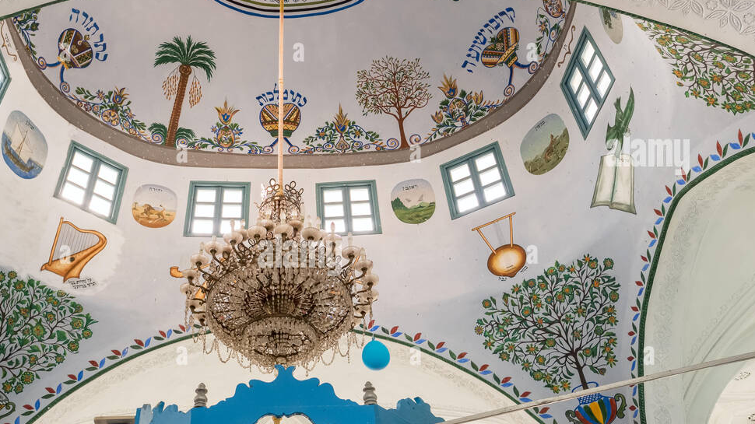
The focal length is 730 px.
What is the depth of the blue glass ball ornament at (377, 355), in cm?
481.6
